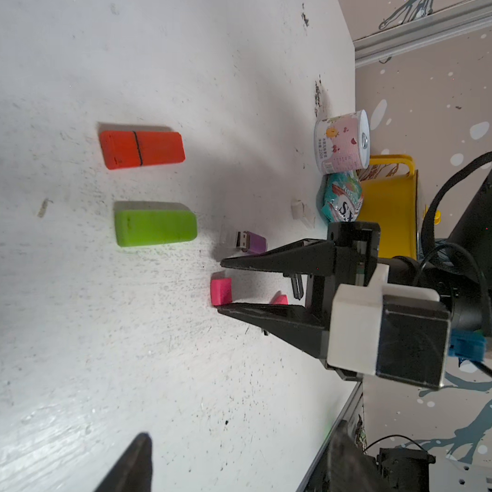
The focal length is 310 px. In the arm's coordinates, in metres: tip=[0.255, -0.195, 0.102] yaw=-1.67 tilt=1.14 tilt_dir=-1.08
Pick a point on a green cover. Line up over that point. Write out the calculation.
Green cover: pixel (140, 226)
Going straight down, the gripper lands at: (64, 395)
Gap right in the picture ≈ 0.032 m
Gap up in the picture ≈ 0.074 m
Picture right, in the arm's axes = (cos(yaw), sin(yaw)) = (cos(-1.67), sin(-1.67)) = (-0.099, -0.995)
Picture up, in the arm's axes = (-sin(yaw), cos(yaw)) = (0.995, -0.099)
Move = gap right · picture right + gap up · picture up = 0.032 · (-0.099, -0.995) + 0.074 · (0.995, -0.099) = (0.070, -0.039) m
New position = tip + move = (0.255, -0.195) + (0.070, -0.039) = (0.325, -0.234) m
Distance to move = √(0.070² + (-0.039)²) = 0.080 m
Lined up to begin with (within 0.02 m)? 0.080 ≥ 0.02, so no
